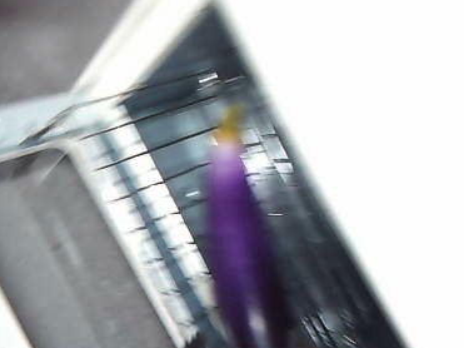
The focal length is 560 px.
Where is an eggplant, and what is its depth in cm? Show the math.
Location: (250, 294)
Edges: (209, 259), (270, 244)
Apparent size = √((270 − 209)² + (259 − 244)²) = 63 px
Actual size ≈ 4.4 cm
Distance from the camera = focal length × actual size / apparent size = 560 × 4.4 / 63 = 39.1 cm
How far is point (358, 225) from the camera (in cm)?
29.6
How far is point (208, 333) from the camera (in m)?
0.418
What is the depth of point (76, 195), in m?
0.431
